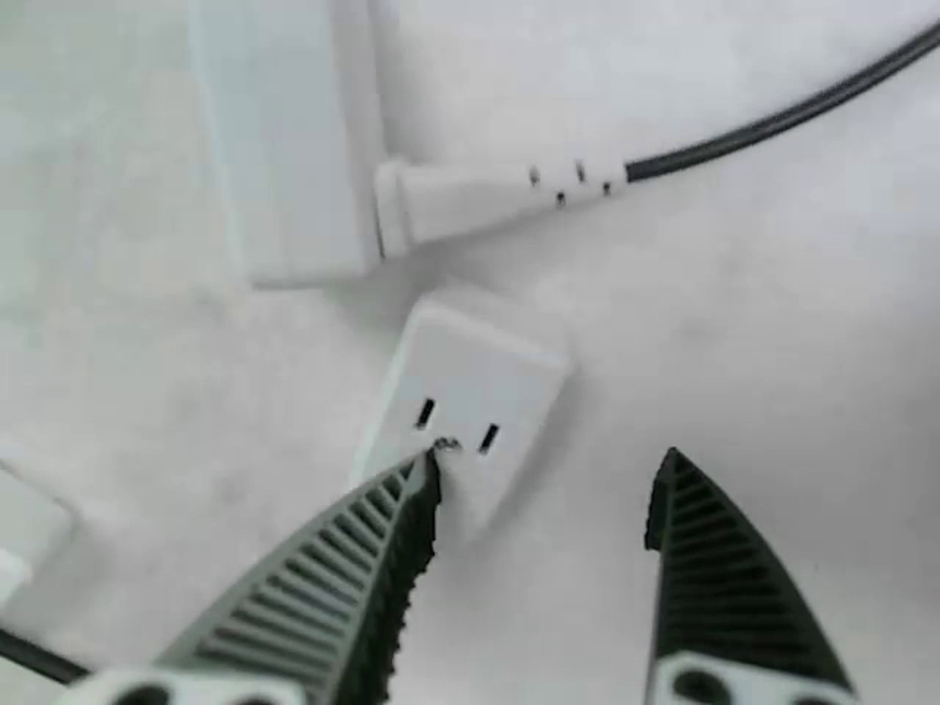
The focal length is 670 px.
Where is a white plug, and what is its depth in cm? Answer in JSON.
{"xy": [481, 367], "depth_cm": 12.2}
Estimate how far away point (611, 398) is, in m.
0.127
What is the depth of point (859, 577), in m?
0.149
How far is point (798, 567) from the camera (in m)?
0.148
